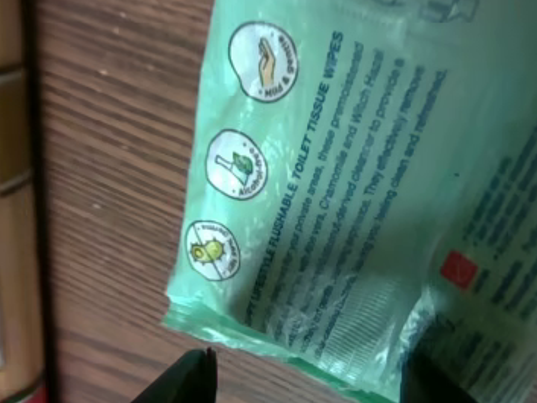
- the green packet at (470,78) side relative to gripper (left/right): Right.
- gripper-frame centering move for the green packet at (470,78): You'd move 2.6 cm right and 5.6 cm up.
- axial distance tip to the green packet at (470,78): 1 centimeter.
